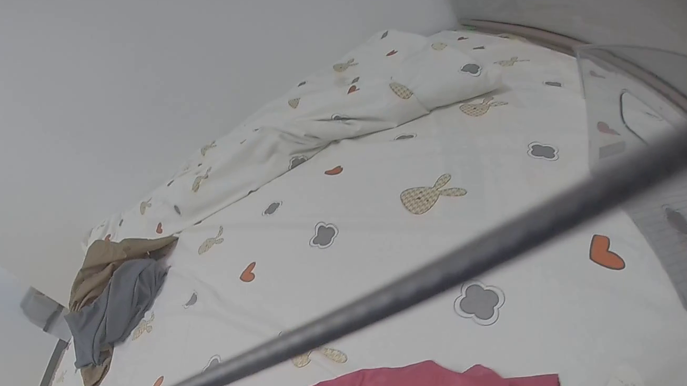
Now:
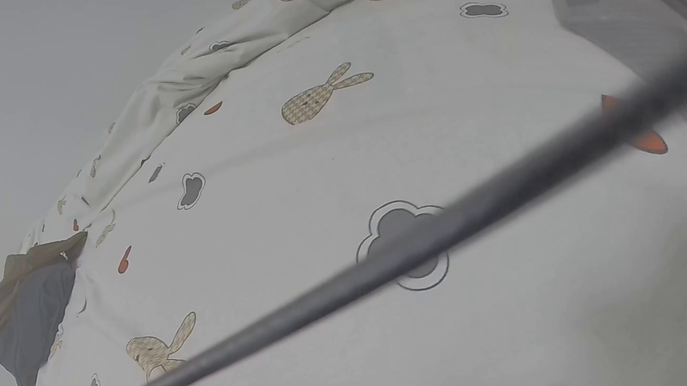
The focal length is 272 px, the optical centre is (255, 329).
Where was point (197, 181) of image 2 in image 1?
[330, 230]
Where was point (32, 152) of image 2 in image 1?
[123, 152]
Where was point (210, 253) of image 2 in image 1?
[351, 285]
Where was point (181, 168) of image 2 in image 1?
[309, 214]
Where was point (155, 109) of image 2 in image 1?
[272, 152]
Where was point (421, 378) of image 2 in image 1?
[483, 363]
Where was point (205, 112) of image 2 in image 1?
[325, 171]
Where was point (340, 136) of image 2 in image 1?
[444, 233]
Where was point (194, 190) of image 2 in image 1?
[327, 235]
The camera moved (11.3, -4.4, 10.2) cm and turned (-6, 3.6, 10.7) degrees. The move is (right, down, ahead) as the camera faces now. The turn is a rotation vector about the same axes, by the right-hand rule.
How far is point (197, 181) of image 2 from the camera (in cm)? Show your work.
Match in image 1: (330, 230)
Lens distortion: too large to triangulate
Depth by eye ≈ 26.5 cm
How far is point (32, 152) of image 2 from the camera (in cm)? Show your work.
Match in image 1: (123, 152)
Lens distortion: too large to triangulate
Depth by eye ≈ 79.5 cm
